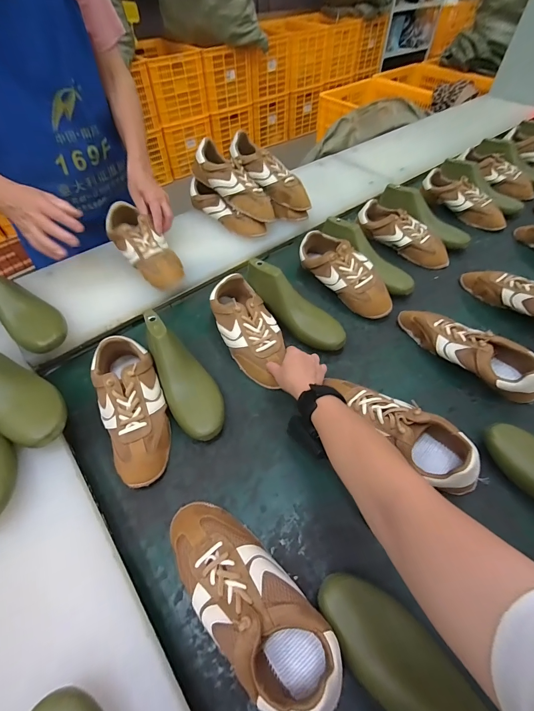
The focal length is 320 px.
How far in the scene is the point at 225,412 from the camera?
53.8 centimetres

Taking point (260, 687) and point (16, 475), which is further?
point (16, 475)

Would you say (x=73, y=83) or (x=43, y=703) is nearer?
(x=43, y=703)

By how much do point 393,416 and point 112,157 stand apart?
83.6cm

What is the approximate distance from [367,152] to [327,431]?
1.08 m

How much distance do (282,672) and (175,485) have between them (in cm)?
24.6

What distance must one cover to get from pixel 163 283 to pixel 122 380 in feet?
0.75

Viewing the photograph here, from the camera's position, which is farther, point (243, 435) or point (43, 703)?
point (243, 435)

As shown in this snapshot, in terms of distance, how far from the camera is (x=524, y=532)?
1.432 feet

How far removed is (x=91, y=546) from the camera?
388mm

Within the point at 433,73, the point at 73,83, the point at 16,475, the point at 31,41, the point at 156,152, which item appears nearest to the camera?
the point at 16,475

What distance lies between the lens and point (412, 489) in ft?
0.85

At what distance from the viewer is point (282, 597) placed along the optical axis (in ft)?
1.15

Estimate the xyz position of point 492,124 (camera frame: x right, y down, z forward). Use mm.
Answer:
(833, -852, 1175)

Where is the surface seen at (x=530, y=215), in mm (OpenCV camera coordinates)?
(746, -396, 903)

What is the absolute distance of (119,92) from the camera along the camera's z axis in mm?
697

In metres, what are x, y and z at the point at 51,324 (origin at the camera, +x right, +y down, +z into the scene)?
(-0.381, -0.054, 0.563)

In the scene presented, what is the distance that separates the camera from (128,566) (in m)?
0.41

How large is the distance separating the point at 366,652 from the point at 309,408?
10.22 inches

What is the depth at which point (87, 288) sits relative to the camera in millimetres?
704

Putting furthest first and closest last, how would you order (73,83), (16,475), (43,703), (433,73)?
(433,73), (73,83), (16,475), (43,703)

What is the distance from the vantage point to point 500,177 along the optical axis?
953 mm

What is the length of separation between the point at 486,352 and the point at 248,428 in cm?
40.8
